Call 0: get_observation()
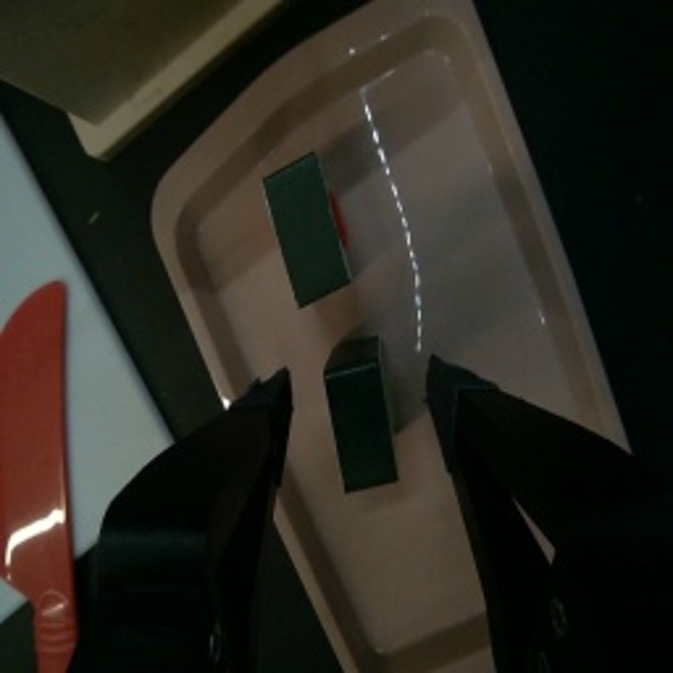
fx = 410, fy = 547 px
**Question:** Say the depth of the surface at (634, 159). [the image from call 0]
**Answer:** I'd estimate 16.8 cm.

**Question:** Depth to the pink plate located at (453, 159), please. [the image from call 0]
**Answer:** It's 17.1 cm away.

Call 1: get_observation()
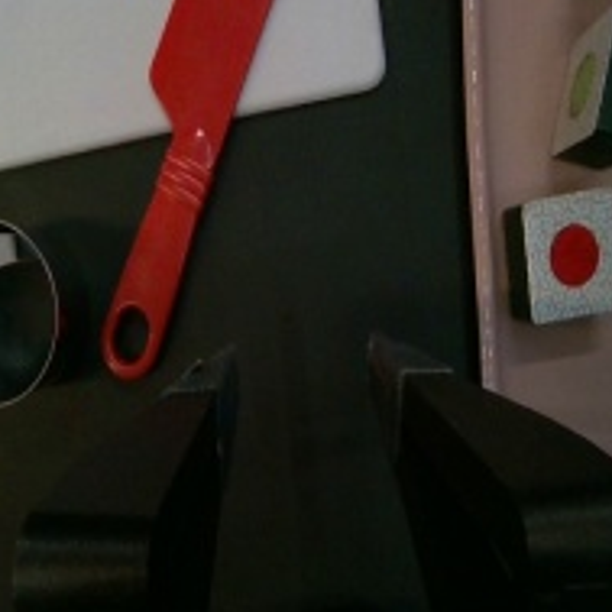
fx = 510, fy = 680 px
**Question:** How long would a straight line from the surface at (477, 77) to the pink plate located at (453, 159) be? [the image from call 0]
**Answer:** approx 2.4 cm

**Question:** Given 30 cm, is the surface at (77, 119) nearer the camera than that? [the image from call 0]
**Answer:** yes

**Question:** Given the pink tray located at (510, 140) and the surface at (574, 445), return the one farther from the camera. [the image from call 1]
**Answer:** The pink tray located at (510, 140), I'd say.

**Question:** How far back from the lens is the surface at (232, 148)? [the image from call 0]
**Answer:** It's roughly 16.7 cm from the lens.

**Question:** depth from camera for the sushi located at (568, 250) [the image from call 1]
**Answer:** Maybe 19.9 cm.

